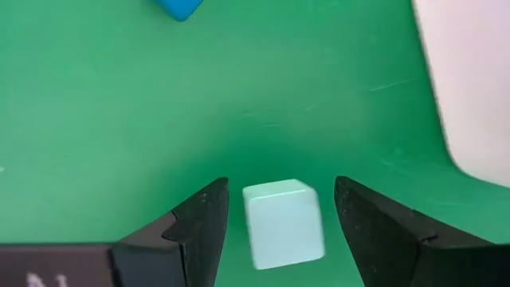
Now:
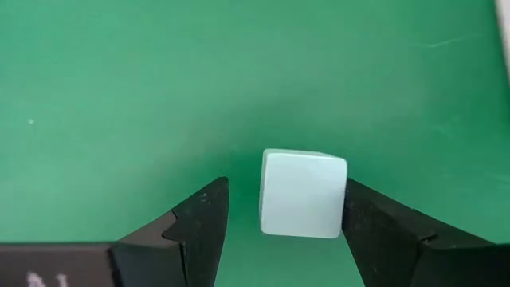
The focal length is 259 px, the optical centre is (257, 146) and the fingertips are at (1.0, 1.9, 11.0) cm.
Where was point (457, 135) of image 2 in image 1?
[399, 167]
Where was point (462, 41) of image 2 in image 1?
[399, 86]
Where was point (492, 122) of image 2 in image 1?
[427, 156]
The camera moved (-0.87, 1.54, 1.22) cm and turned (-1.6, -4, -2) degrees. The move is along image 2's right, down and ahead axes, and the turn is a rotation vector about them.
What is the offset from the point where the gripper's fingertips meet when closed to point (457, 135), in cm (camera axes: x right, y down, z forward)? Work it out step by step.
In image 1: (399, 167)
Lens distortion: small
Corrected for the turn = (399, 167) rotated by (1.6, 4, 2) degrees = (422, 166)
Parallax in x = 422 - 457 = -35 px
Pixels from centre = 422 - 257 = 165 px
Depth = (focal length * move right - pixels from centre * move ahead) / parallax = (259 * (-0.87) - 165 * 1.22) / (-35) = (-225.33 - 201.3) / (-35) = -426.63 / (-35) = 12.2 cm
Right of the camera ≈ 9.6 cm
Down from the camera ≈ -0.5 cm
From the fingertips = (right, down, depth) - fingertips = (9.6, -0.5, 12.2) - (1.0, 1.9, 11.0) = (8.6, -2.4, 1.2) cm
Between the fingers? no
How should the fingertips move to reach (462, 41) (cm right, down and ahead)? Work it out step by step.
In image 1: (399, 86)
Lens distortion: small
Corrected for the turn = (399, 86) rotated by (1.6, 4, 2) degrees = (427, 81)
Parallax in y = 81 - 41 = 40 px
Pixels from centre = 81 - 146 = -65 px
Depth = (focal length * move down - pixels from centre * move ahead) / parallax = (259 * 1.54 - (-65) * 1.22) / 40 = (398.86 - (-79.3)) / 40 = 478.16 / 40 = 12.0 cm
Right of the camera ≈ 9.7 cm
Down from the camera ≈ -4.9 cm
From the fingertips = (right, down, depth) - fingertips = (9.7, -4.9, 12.0) - (1.0, 1.9, 11.0) = (8.7, -6.8, 1.0) cm
Between the fingers? no
